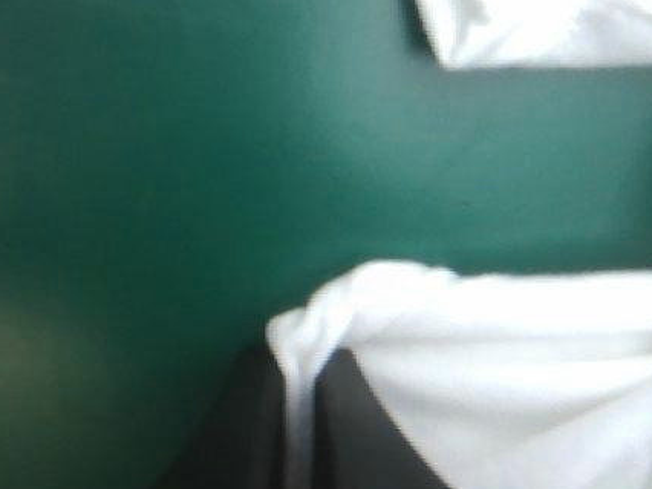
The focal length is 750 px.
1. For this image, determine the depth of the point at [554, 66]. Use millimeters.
Around 108 millimeters
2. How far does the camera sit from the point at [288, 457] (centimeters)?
Around 10.9 centimeters
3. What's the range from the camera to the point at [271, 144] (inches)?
Around 4.3 inches
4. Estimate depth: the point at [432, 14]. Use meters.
Around 0.101 meters
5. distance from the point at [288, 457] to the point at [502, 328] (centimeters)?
Around 3.8 centimeters
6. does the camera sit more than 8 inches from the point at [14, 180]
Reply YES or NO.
NO
